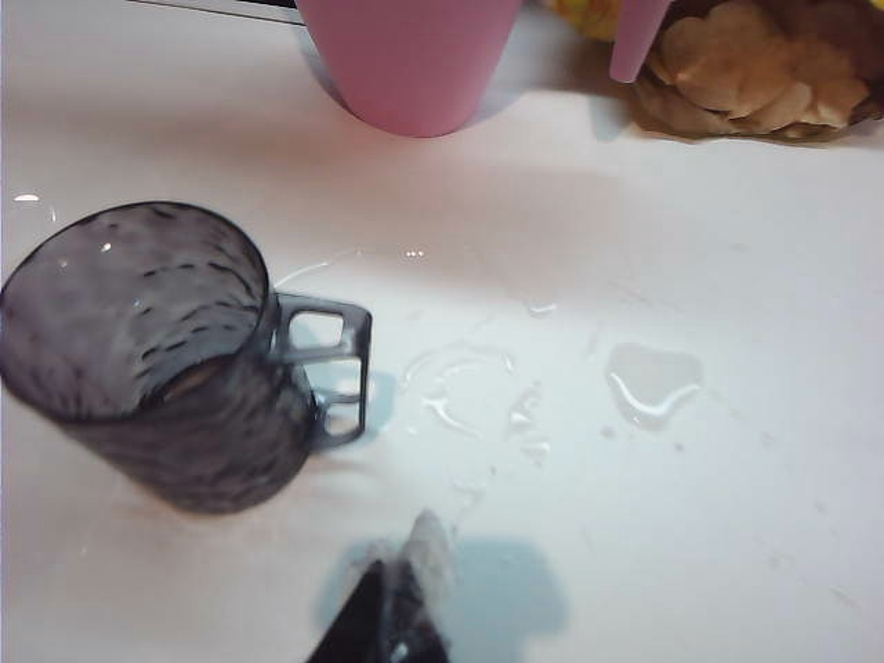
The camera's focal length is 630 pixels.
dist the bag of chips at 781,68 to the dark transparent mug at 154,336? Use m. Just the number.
0.346

